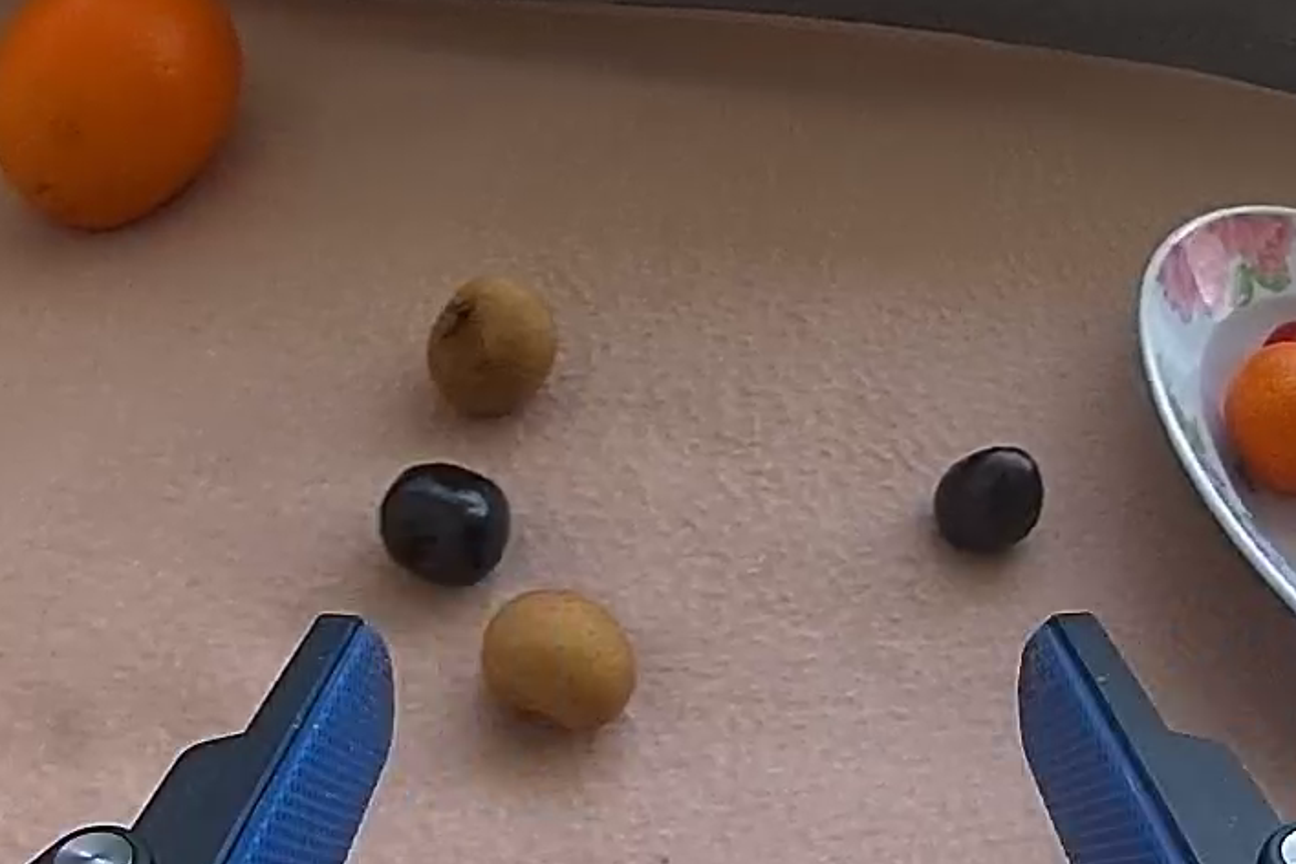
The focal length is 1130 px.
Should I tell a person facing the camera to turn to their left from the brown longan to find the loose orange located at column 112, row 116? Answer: No
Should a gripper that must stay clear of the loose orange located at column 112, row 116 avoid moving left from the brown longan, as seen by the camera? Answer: Yes
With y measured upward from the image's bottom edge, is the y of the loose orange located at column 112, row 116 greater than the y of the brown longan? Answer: Yes
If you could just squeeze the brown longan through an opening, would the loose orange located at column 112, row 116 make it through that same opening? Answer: No
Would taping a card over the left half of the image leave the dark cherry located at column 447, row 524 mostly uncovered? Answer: No
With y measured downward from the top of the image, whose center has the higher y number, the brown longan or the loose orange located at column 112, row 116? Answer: The brown longan
